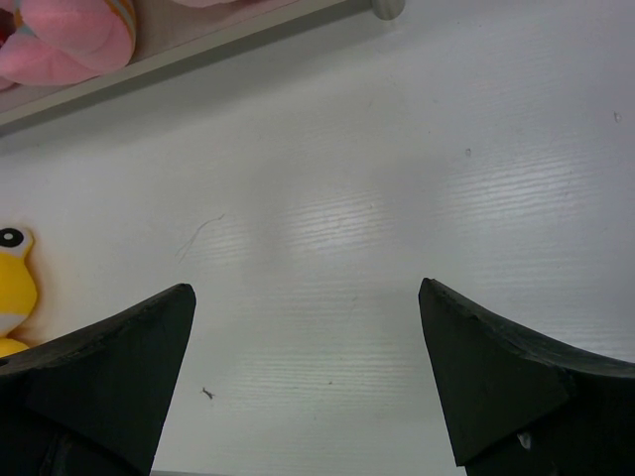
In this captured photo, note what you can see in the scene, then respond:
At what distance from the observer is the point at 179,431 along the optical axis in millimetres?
353

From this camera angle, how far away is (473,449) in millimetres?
98

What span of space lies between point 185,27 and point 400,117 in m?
0.17

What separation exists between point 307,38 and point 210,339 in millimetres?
268

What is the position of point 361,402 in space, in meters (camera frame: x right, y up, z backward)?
(0.032, -0.124, -0.300)

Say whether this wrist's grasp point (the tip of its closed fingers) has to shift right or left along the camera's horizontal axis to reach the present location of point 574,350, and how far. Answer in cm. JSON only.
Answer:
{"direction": "right", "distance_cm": 5.8}

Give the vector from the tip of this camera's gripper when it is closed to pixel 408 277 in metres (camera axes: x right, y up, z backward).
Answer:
(0.071, -0.008, -0.141)

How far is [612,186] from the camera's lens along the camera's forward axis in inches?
9.81

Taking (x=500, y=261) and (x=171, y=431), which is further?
(x=171, y=431)

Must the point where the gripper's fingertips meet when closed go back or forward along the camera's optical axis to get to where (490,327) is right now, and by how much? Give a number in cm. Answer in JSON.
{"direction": "back", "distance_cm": 5.4}

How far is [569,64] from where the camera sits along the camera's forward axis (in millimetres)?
259

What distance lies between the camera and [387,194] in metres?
0.30

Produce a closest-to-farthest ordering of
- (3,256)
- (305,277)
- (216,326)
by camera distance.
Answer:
(305,277) < (216,326) < (3,256)

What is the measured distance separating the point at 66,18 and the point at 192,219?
0.567 feet

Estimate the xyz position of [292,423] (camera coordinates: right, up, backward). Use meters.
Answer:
(-0.022, -0.149, -0.318)

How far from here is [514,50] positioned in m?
0.27

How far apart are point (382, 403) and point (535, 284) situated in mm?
139

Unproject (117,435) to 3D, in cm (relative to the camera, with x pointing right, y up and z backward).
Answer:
(-4.8, -4.7, -9.3)

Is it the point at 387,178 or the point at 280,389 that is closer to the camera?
the point at 387,178

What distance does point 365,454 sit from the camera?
0.30 m

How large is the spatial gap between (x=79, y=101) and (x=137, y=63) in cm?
15.5

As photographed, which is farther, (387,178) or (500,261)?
(387,178)

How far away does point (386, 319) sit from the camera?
11.59 inches

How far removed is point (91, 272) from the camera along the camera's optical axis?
0.39m

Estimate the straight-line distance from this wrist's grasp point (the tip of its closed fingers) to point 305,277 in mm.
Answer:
168

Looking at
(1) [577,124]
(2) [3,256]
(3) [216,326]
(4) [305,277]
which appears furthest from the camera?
(2) [3,256]

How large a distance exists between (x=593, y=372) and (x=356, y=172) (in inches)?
9.99
